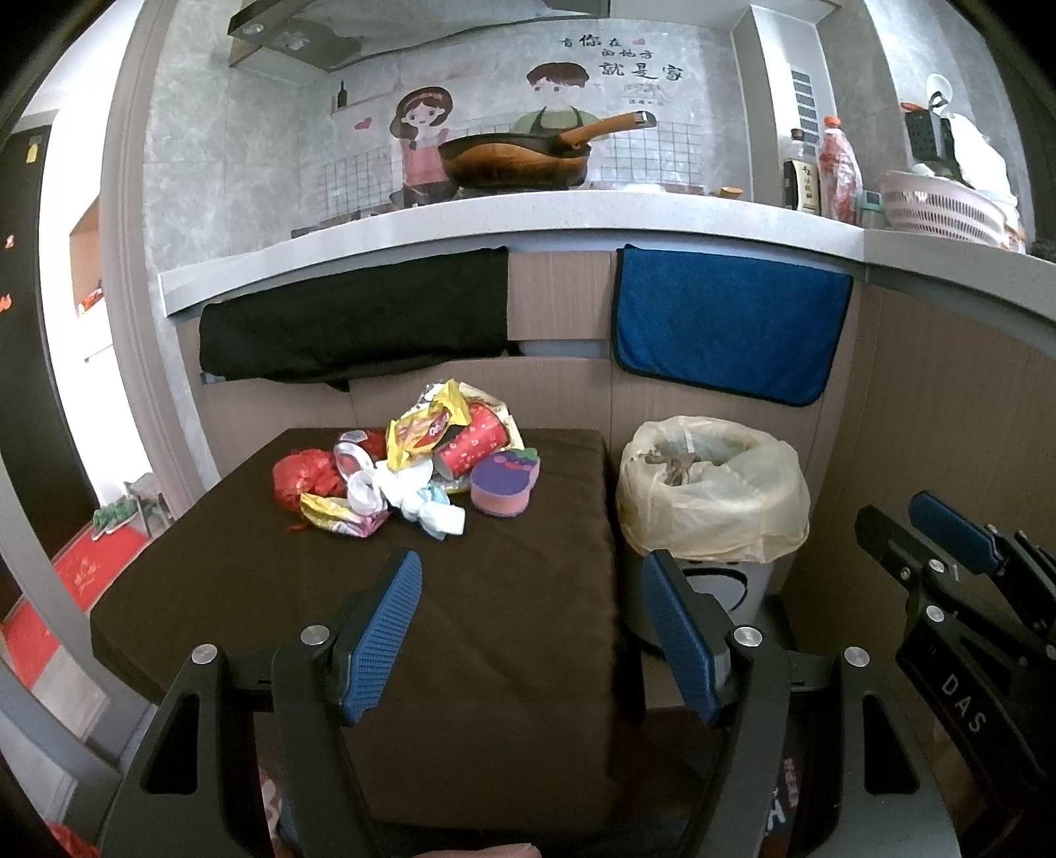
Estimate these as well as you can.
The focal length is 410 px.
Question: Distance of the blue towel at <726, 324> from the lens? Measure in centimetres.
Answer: About 50.8 cm from the camera.

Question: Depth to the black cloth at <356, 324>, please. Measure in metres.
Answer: About 0.570 m from the camera.

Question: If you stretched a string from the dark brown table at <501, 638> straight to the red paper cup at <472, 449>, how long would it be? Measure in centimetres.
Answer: My estimate is 22.5 cm.

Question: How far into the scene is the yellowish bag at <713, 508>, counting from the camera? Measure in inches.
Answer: Roughly 15.4 in.

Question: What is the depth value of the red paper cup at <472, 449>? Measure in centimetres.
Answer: It's roughly 45.7 cm from the lens.

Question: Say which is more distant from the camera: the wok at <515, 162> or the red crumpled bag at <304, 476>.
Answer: It's the wok.

